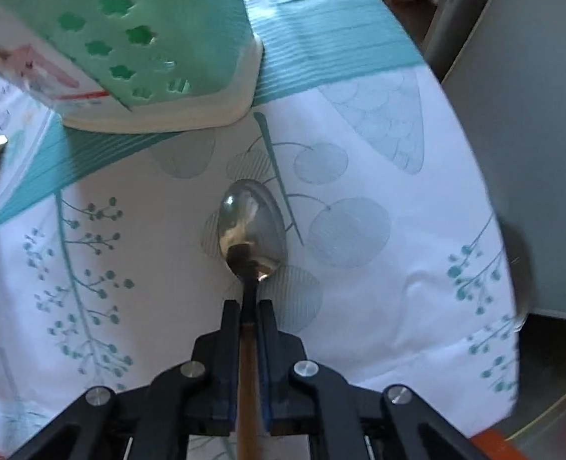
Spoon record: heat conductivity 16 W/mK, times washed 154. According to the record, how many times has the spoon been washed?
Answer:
The spoon has been washed 154 times.
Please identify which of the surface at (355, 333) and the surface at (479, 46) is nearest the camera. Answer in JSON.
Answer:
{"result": "surface at (355, 333)"}
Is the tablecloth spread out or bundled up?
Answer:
The tablecloth is spread out over the surface.
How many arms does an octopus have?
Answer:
An octopus has eight arms.
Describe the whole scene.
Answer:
A black gripper is over a spoon above a white and teal tablecloth patterned with circles and leafy sprigs. A green plastic container with cut-out holes stands at the upper left. A plain grey surface is visible beyond the edge of the table on the right.
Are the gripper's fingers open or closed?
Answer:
The gripper's fingers are closed or nearly closed around the handle of the spoon.
